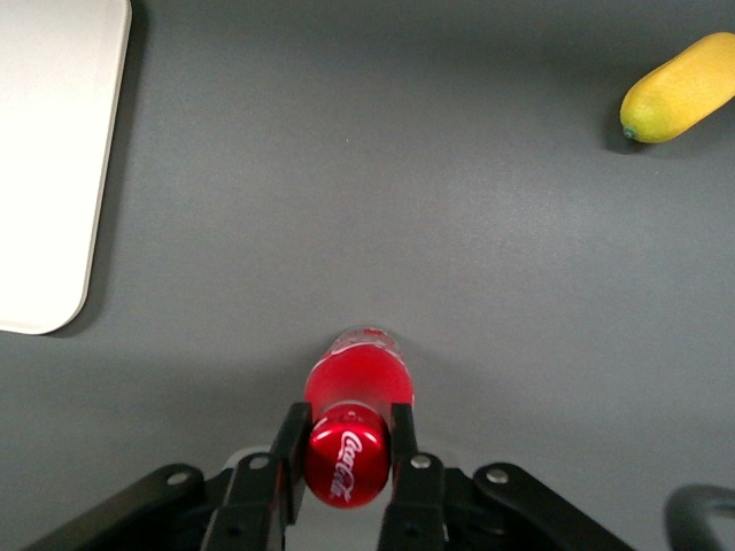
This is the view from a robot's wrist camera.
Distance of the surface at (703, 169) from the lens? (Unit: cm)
31.9 centimetres
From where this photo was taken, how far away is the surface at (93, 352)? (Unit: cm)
31.3 centimetres
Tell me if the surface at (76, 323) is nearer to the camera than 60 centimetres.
yes
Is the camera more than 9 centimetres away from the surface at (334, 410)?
yes
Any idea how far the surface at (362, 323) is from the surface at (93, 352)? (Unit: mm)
193 millimetres
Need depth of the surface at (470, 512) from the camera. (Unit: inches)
3.8 inches
